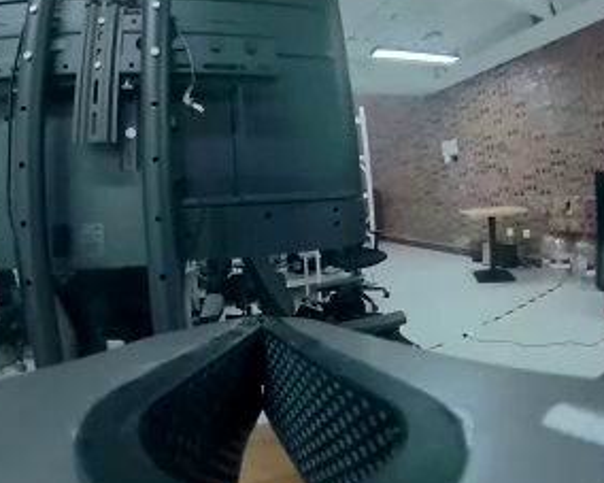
What's the camera's distance to point <235, 73> (meters)? about 0.51 meters
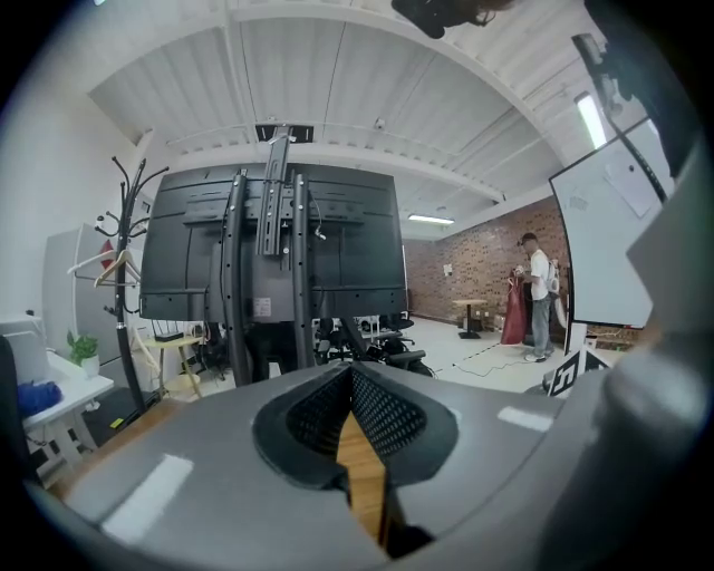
What's the camera's distance to point <257, 394> (meters)? about 0.07 meters
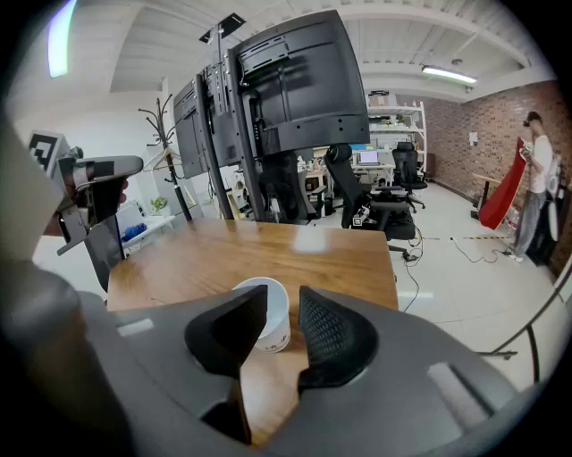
What's the camera's distance to point <222, 142> (meters)? about 0.57 meters
